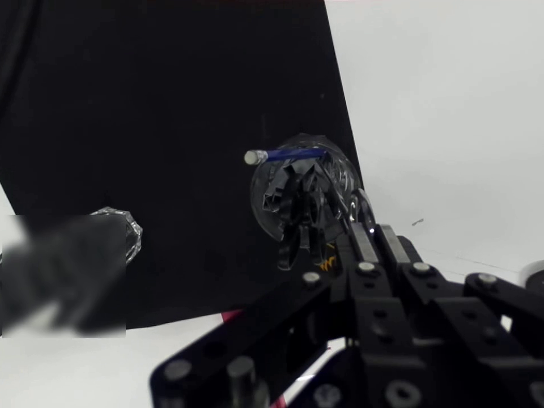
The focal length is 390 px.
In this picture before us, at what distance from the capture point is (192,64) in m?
0.372

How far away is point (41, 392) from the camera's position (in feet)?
1.713

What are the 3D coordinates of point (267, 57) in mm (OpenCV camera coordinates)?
(-3, -137, 362)

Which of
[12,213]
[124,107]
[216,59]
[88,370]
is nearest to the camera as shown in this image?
[216,59]

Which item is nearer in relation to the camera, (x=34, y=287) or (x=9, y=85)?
(x=34, y=287)

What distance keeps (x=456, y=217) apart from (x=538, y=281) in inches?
4.37

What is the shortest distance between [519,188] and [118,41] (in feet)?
1.352

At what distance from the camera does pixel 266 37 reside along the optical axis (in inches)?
14.07

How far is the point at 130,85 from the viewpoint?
38.6 cm

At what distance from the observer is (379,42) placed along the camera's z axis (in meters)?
0.347

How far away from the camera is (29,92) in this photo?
1.315ft

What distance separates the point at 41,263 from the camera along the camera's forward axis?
340mm

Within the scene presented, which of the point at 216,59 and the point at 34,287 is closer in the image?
the point at 34,287

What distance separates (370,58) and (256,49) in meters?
0.106

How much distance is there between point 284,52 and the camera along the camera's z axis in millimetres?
359

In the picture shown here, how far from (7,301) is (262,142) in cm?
24.9

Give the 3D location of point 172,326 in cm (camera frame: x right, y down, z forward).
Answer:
(-11.7, 14.5, 46.8)

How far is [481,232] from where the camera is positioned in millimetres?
387

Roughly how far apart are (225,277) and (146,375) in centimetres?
17.8

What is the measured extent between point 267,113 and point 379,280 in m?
0.287

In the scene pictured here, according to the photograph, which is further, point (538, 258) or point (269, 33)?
point (538, 258)

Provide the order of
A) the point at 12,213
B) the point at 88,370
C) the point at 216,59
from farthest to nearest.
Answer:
the point at 88,370 > the point at 12,213 > the point at 216,59

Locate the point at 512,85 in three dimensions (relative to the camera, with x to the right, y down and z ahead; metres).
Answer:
(0.220, -0.108, 0.343)
